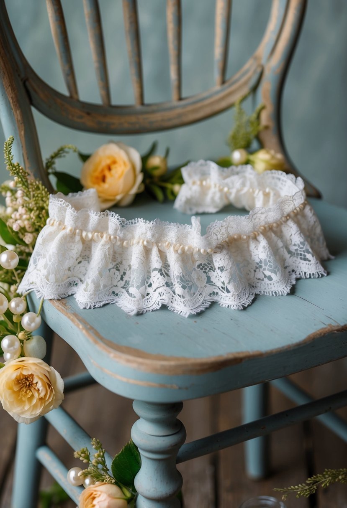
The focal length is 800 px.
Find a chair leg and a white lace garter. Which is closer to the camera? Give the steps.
Chair leg: at (259, 443), depth ≈ 100.3 cm
White lace garter: at (179, 247), depth ≈ 67.2 cm
Compare the depths: 67.2 < 100.3
Closer: white lace garter
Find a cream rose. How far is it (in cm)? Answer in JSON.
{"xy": [114, 174], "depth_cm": 81.0}
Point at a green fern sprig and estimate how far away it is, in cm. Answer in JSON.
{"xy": [14, 166], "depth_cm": 70.3}
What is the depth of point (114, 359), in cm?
61.1
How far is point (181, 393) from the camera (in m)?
0.61
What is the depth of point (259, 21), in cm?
107.5
